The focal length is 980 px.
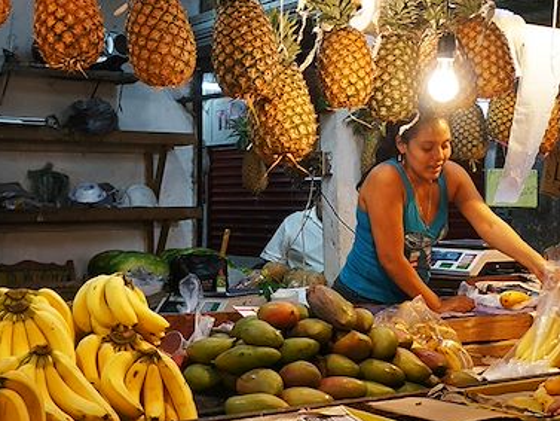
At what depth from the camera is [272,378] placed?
343 centimetres

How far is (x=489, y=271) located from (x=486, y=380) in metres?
4.01

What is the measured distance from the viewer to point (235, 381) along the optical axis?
3.52 m

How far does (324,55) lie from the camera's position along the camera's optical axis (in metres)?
4.66

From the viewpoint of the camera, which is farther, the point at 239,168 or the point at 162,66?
the point at 239,168

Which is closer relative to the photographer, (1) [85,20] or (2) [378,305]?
(1) [85,20]

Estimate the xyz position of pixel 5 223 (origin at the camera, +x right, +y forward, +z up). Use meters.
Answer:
(-2.36, 8.67, -0.11)

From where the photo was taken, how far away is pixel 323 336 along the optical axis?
146 inches

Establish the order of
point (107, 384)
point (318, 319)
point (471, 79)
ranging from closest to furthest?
1. point (107, 384)
2. point (318, 319)
3. point (471, 79)

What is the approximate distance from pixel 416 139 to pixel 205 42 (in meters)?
4.50

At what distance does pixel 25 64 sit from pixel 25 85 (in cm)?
41

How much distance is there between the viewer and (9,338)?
118 inches

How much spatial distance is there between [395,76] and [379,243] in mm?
1038

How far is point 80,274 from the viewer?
30.5 feet

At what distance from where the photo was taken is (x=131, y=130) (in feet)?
31.9

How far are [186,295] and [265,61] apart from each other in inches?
50.7

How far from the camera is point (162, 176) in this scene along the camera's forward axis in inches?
385

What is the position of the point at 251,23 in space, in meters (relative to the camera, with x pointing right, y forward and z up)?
(-0.12, 4.34, 0.83)

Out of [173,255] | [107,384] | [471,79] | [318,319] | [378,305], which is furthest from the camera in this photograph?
[173,255]

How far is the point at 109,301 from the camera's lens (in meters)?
3.23

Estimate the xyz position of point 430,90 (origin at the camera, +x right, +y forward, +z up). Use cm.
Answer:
(63, 407, 51)

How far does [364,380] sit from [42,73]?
6.14 metres

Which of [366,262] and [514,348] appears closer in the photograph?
[514,348]
